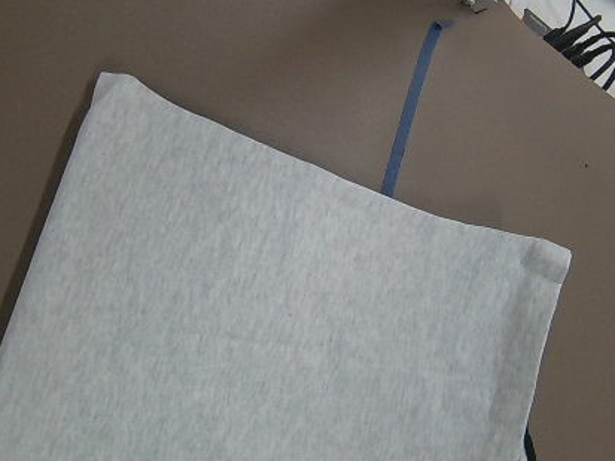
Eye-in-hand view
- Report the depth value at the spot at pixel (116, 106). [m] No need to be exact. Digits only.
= 0.35
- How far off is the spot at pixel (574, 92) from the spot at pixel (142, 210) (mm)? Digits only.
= 394
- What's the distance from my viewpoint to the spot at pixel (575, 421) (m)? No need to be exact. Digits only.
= 0.53
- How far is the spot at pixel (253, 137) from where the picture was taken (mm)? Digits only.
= 400
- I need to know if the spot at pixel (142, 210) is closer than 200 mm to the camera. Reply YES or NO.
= NO.
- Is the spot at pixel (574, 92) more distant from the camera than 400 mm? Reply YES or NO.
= YES.
